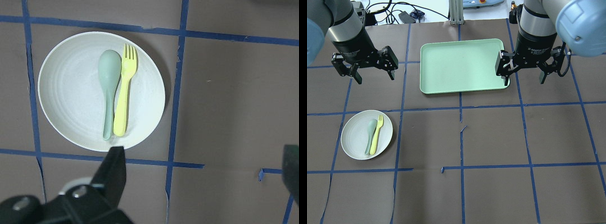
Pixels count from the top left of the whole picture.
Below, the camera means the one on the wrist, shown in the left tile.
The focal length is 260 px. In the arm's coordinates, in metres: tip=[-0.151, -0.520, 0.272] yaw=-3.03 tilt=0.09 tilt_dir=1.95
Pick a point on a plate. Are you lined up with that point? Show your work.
Plate: at (68, 95)
Spot straight below the gripper: (191, 62)
Error right in the image ~ -0.204 m
Error up in the image ~ -0.052 m
Image right, in the arm's axes = (cos(yaw), sin(yaw)) = (cos(-3.03), sin(-3.03)) = (-0.994, -0.111)
Image up, in the arm's axes = (-sin(yaw), cos(yaw)) = (0.111, -0.994)
Move = error right * image right + error up * image up = -0.204 * (-0.994, -0.111) + (-0.052) * (0.111, -0.994) = (0.197, 0.074) m
Goal = tip + move = (-0.151, -0.520) + (0.197, 0.074) = (0.046, -0.446) m
Length of the move = sqrt(0.197**2 + 0.074**2) = 0.210 m
Lined up (within 0.02 m)? 0.210 >= 0.02, so no
